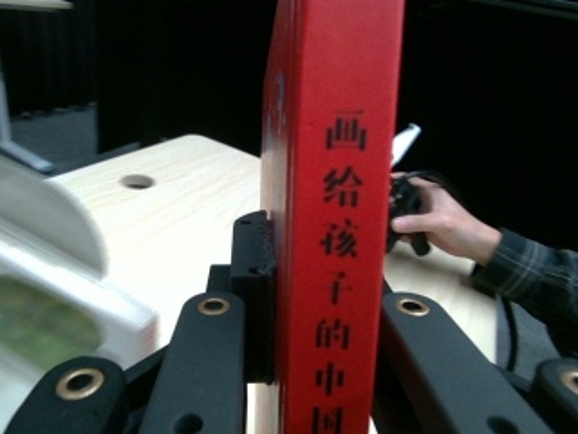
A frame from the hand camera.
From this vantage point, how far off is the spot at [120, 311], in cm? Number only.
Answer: 20.0
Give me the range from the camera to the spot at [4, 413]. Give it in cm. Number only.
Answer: 25.5
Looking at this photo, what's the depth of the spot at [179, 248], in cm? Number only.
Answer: 46.6
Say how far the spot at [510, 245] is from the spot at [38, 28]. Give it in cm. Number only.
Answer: 265.1
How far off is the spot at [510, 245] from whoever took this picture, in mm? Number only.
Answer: 501
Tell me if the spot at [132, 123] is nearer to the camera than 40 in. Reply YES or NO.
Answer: NO.
